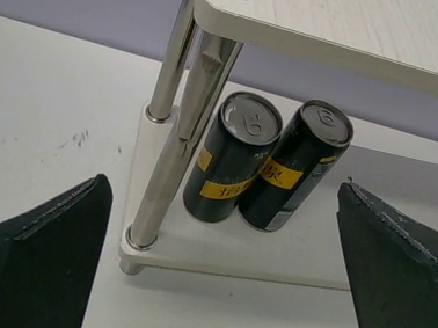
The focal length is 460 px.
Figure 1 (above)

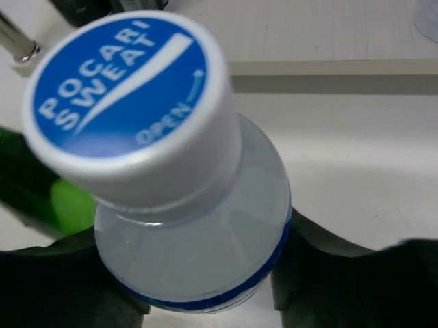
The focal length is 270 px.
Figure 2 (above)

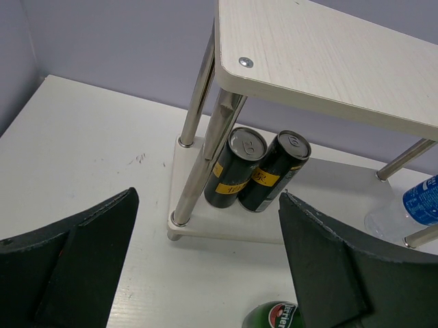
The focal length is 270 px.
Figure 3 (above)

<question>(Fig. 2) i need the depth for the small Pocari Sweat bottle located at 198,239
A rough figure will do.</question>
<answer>8 cm</answer>
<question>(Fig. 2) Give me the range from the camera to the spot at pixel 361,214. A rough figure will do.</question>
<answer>22 cm</answer>
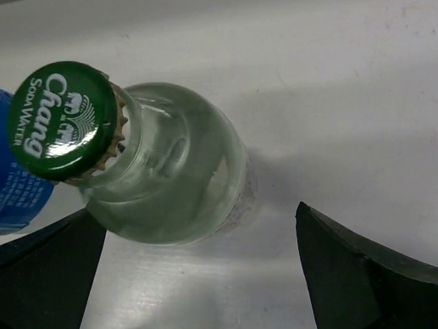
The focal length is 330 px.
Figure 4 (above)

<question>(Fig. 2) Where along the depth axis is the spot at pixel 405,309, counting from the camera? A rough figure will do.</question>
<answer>3 cm</answer>
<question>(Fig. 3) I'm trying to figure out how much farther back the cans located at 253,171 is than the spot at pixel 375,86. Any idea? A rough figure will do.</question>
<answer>12 cm</answer>
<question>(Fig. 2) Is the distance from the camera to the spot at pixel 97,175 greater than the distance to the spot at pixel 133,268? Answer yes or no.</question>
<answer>no</answer>
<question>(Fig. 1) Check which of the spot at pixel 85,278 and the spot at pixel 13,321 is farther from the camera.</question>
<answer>the spot at pixel 85,278</answer>
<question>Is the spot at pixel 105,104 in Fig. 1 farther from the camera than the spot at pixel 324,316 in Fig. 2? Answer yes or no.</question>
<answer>yes</answer>
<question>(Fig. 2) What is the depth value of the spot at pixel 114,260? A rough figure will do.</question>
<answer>7 cm</answer>
